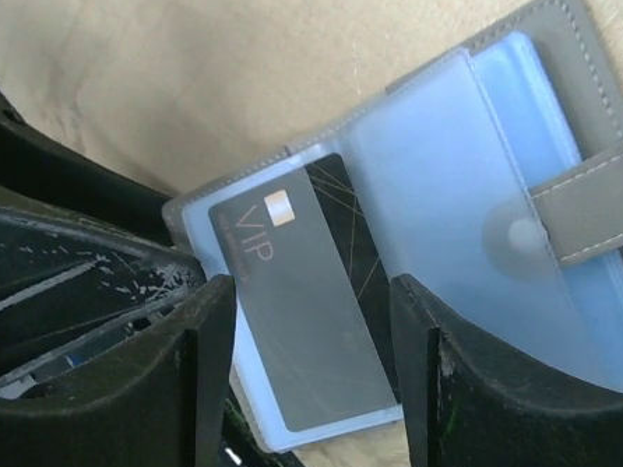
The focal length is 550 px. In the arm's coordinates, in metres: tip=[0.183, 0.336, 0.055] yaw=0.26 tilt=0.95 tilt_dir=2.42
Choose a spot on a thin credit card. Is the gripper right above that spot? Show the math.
Thin credit card: pixel (294, 234)
Where the gripper would land: (379, 262)
Error right in the picture: about -0.029 m
Error up in the picture: about 0.008 m
Picture right, in the arm's axes = (cos(yaw), sin(yaw)) = (cos(0.26), sin(0.26)) = (0.966, 0.257)
Picture up, in the arm's axes = (-sin(yaw), cos(yaw)) = (-0.257, 0.966)
Move = error right * picture right + error up * picture up = -0.029 * (0.966, 0.257) + 0.008 * (-0.257, 0.966) = (-0.030, 0.000) m
Goal = tip + move = (0.183, 0.336) + (-0.030, 0.000) = (0.153, 0.336) m
Distance to move = sqrt((-0.030)^2 + 0.000^2) = 0.030 m
Lined up (within 0.02 m)? 0.030 >= 0.02, so no
